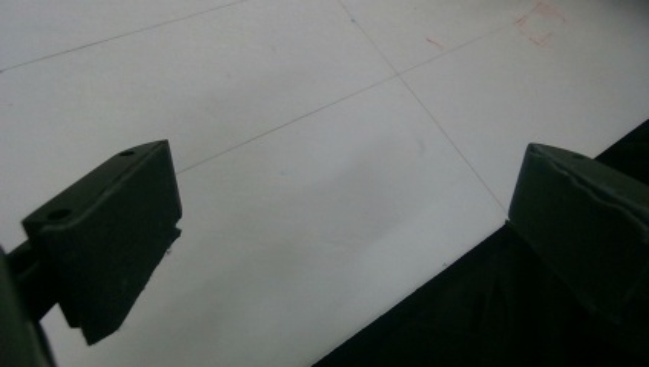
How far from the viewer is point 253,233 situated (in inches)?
6.14

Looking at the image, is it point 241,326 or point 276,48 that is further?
point 276,48

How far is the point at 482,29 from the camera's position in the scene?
0.776 ft

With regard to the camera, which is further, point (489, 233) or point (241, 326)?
point (489, 233)

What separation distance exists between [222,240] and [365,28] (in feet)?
0.532

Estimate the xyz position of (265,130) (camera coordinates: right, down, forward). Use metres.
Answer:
(-0.032, -0.028, 0.178)

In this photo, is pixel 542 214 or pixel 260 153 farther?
pixel 260 153

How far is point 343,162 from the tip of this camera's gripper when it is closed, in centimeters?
7.1

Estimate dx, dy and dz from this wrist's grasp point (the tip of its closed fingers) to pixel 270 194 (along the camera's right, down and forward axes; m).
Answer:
(-0.032, 0.010, 0.057)

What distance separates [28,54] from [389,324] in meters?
0.226

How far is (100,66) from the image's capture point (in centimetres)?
17.6

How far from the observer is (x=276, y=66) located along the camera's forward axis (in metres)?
0.195

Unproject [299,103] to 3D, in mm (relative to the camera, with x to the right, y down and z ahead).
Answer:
(-14, -46, 188)

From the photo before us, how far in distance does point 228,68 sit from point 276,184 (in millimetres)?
76

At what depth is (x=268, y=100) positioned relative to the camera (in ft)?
0.607

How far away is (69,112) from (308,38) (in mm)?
136

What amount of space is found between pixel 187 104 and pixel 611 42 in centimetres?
31.2

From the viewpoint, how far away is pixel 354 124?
0.618 ft

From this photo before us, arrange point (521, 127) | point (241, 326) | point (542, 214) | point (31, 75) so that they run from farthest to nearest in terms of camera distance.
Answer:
point (521, 127), point (31, 75), point (241, 326), point (542, 214)

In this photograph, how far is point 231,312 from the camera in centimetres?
14.2

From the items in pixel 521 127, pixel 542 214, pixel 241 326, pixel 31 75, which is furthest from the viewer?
pixel 521 127

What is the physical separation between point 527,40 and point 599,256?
0.755ft

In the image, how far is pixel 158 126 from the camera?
6.63 inches

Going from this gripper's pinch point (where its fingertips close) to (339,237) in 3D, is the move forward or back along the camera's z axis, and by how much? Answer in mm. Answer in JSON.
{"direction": "forward", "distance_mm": 54}

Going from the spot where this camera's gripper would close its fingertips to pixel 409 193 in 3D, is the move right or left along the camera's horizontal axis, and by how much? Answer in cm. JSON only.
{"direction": "right", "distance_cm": 4.0}

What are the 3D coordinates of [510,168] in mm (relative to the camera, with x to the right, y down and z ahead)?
(109, -9, 195)

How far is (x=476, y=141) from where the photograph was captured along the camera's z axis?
0.198 m
